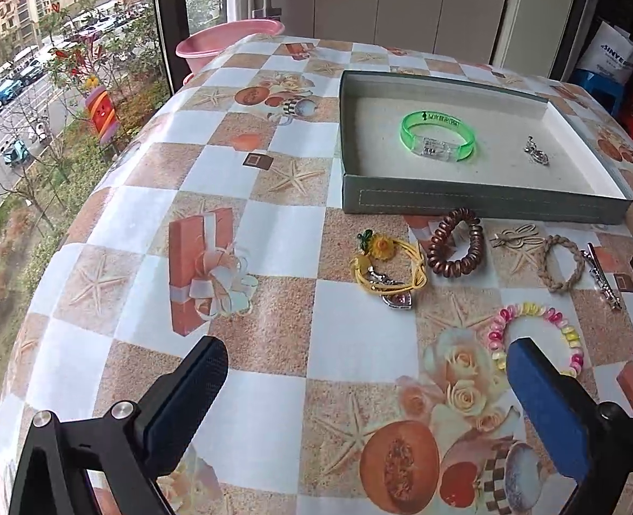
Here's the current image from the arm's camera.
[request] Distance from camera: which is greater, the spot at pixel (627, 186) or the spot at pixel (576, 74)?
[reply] The spot at pixel (576, 74).
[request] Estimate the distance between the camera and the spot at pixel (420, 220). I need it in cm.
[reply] 21.4 cm.
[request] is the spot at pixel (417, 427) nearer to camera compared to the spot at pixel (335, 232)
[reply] Yes.
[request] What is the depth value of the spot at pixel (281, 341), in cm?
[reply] 16.7 cm.
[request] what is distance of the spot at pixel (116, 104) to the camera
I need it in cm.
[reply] 83.6 cm.
